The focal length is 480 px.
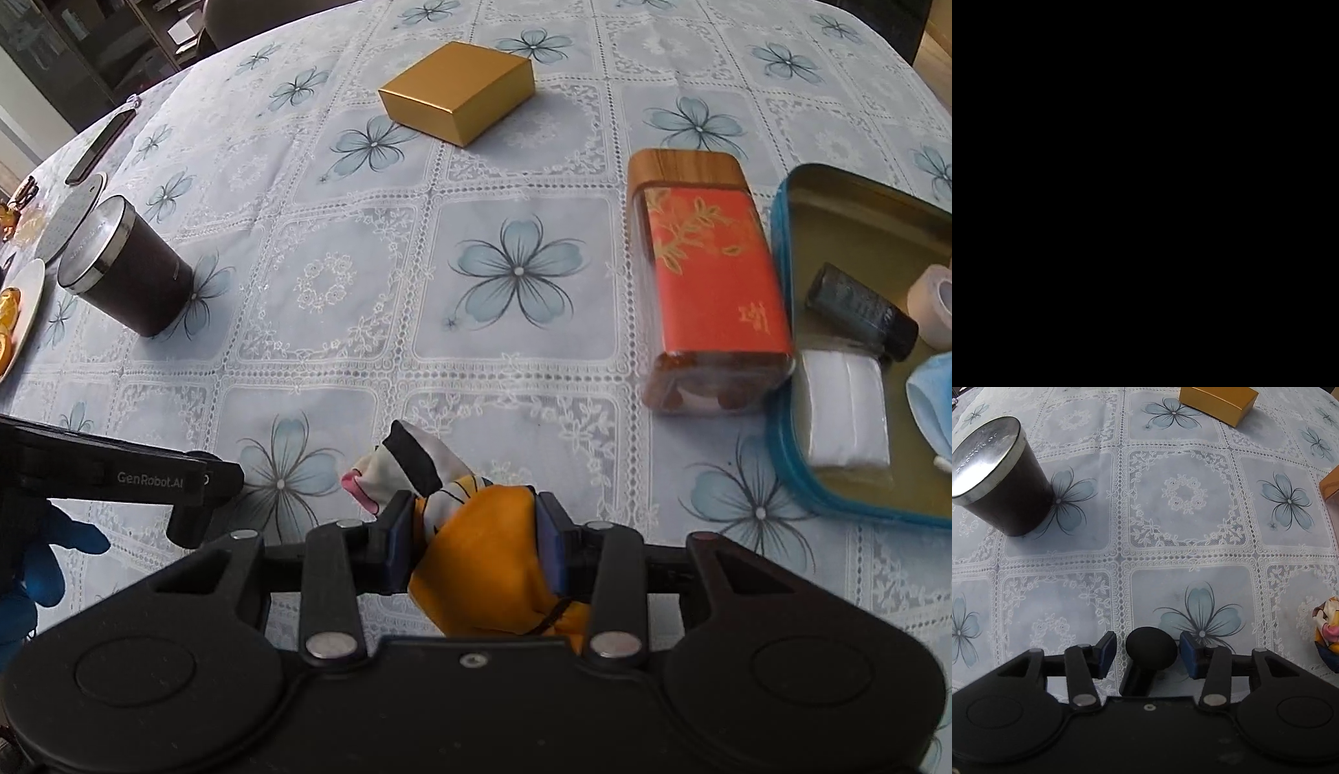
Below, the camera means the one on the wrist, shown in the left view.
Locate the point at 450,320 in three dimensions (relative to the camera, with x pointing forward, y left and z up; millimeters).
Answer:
(275, 15, 38)

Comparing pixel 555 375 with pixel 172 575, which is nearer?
pixel 172 575

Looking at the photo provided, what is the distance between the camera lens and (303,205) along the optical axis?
345mm

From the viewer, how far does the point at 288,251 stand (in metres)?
0.328

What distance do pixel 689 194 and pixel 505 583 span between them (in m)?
0.188

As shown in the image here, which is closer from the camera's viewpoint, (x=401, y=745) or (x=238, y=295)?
(x=401, y=745)

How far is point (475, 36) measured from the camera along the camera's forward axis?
0.402 metres

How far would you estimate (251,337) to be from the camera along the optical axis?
0.305 m

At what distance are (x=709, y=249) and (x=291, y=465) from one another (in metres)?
0.245

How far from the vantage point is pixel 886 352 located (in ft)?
0.647

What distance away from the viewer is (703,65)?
1.075ft

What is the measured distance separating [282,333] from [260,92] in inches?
14.77

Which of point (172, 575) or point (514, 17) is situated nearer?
point (172, 575)

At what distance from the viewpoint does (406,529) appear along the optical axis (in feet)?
0.377

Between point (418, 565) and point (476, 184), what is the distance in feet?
0.866

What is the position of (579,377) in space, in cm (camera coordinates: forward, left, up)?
(24.7, -5.3, 0.5)

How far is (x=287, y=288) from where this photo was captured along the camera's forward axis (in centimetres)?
31.4

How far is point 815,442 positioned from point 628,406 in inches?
3.84

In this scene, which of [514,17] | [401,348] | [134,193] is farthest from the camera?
[134,193]

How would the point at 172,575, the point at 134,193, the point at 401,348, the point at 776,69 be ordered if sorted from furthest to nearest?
the point at 134,193
the point at 776,69
the point at 401,348
the point at 172,575

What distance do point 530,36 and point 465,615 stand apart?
0.486m

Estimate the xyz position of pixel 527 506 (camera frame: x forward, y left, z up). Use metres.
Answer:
(0.131, -0.014, -0.033)

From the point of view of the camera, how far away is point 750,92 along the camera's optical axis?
306 millimetres
